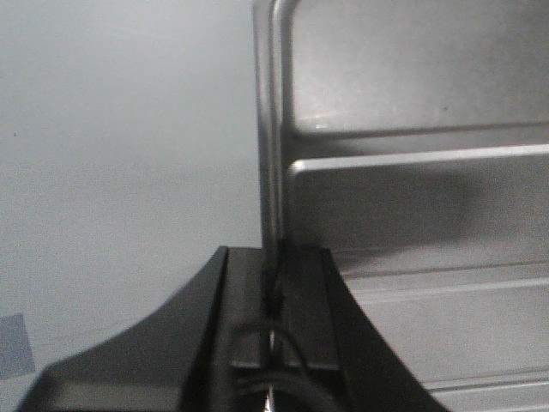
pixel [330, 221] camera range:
12 centimeters.
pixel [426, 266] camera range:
14 centimeters.
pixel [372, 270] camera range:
13 centimeters.
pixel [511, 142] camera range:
12 centimeters.
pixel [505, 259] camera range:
14 centimeters.
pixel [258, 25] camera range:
11 centimeters.
